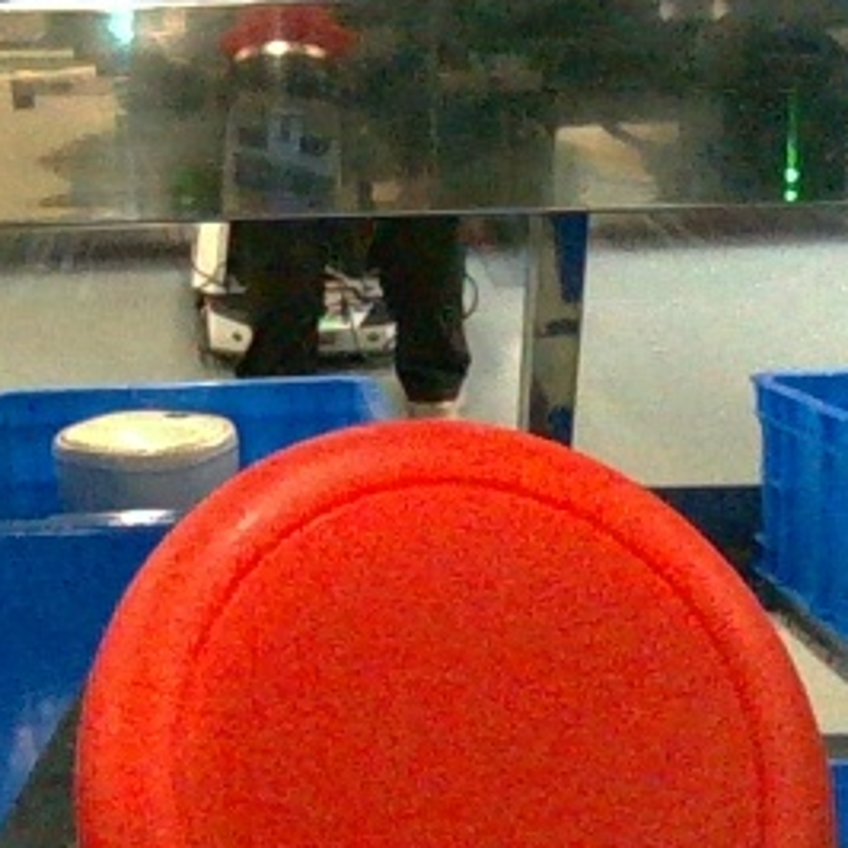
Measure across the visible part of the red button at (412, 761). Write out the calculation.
True size ≈ 3.9 cm
Opposite edges: (78, 761), (827, 761)
Size in the image = 827 − 78 = 749 px
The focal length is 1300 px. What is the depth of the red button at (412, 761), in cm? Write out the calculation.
Distance from the camera = focal length × true size ÷ size in the image = 1300 × 3.9 ÷ 749 = 6.8 cm
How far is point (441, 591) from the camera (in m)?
0.066
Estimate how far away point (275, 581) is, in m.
0.066
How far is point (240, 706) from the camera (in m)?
0.064
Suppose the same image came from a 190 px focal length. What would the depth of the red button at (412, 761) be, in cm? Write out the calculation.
Distance from the camera = focal length × true size ÷ size in the image = 190 × 3.9 ÷ 749 = 1.0 cm
